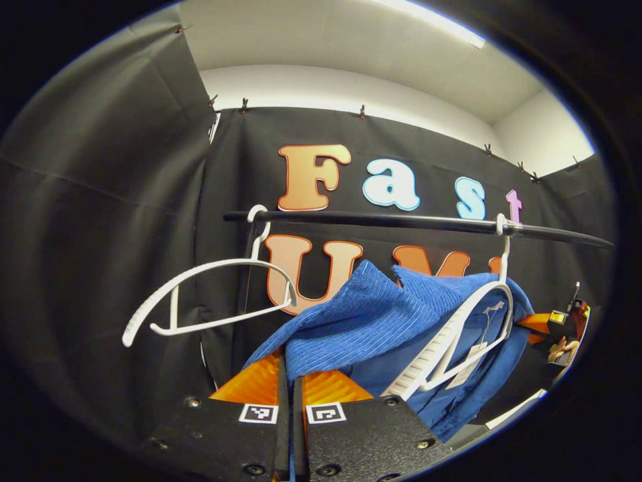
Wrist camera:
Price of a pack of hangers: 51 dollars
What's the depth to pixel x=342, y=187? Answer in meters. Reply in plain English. Depth: 0.810 m.
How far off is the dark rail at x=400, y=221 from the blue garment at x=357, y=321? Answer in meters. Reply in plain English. Close to 0.165 m.
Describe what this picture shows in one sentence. A gripper holds part of a blue garment beside white hangers on a dark rail, with large colourful letters on a black curtain behind.
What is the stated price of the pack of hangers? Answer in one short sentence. The pack of hangers costs 51 dollars.
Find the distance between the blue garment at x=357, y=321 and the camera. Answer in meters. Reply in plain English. About 0.132 m from the camera.
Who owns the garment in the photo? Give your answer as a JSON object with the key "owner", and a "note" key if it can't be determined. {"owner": null, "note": "The photo can't show who owns the garment."}
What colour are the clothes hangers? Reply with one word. White
